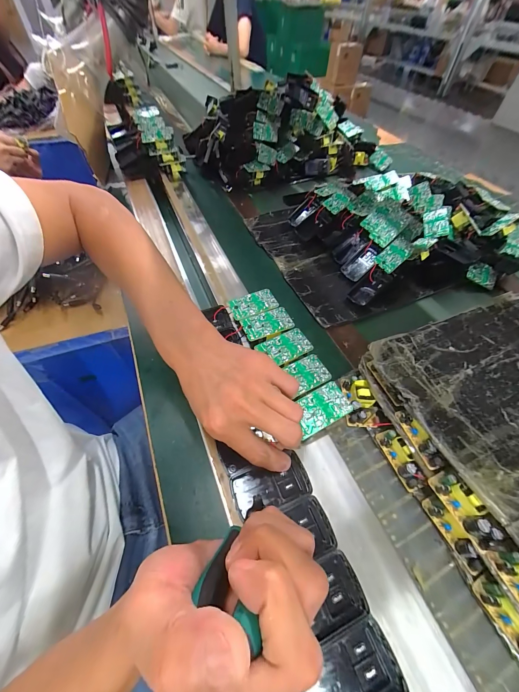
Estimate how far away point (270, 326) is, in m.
0.339
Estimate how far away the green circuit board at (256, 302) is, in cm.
36.1
